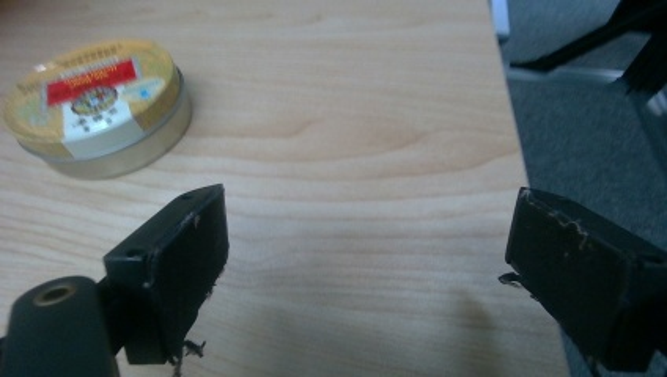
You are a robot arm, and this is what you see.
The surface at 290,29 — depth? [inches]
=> 8.5 inches
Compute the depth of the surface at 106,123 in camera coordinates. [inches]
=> 5.2 inches
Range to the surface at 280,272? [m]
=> 0.120 metres
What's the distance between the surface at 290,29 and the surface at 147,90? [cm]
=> 10.6 centimetres
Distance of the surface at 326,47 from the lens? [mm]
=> 202 millimetres
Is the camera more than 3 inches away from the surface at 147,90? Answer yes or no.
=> yes
